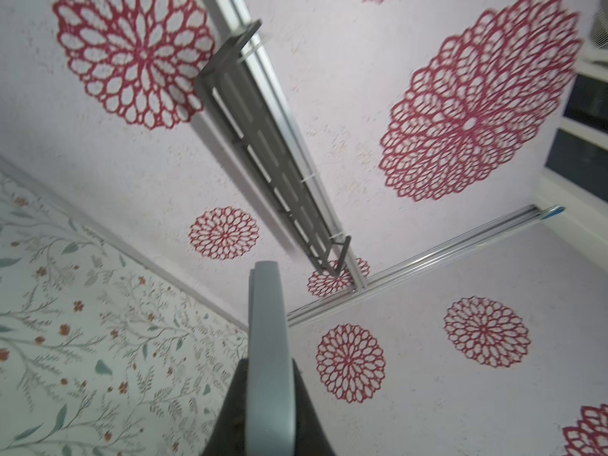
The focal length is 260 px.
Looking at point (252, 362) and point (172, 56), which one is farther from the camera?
point (172, 56)

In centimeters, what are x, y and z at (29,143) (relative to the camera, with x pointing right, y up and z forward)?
(-44.5, 12.9, 35.1)

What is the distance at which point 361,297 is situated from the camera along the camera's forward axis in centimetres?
91.0

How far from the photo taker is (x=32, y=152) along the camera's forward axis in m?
0.360

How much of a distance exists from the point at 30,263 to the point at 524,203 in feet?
3.838

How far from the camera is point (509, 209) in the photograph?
33.79 inches

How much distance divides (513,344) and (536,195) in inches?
15.85

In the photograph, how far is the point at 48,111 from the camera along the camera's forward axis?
1.100 ft

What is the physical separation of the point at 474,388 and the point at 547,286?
1.041 feet

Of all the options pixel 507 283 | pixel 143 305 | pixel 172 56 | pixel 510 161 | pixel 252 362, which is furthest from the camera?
pixel 507 283

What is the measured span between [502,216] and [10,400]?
1140mm

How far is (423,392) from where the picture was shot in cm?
72.4

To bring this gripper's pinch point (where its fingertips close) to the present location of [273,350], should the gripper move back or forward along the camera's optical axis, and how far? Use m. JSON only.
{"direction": "back", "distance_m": 0.019}

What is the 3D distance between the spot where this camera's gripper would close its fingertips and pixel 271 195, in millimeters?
363

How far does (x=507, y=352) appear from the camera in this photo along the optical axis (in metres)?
0.717

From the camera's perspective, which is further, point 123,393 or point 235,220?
point 235,220

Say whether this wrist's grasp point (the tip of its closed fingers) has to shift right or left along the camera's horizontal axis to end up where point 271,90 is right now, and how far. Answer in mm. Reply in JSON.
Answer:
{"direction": "left", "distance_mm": 38}

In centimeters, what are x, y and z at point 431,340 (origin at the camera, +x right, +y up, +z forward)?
(35.0, -29.7, 78.3)

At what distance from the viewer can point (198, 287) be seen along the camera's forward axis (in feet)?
2.250

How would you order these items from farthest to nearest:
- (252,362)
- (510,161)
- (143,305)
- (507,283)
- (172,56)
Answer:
(507,283) → (510,161) → (143,305) → (172,56) → (252,362)

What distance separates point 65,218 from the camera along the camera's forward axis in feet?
1.283

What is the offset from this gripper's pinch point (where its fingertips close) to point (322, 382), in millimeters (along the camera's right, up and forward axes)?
(64, -401, 720)

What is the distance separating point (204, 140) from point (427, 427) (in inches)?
31.91

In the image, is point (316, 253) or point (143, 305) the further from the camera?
point (316, 253)

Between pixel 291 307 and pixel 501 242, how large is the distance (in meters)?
0.680

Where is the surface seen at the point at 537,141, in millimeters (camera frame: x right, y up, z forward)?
(534, 188, 684)

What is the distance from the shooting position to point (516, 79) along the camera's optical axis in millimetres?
548
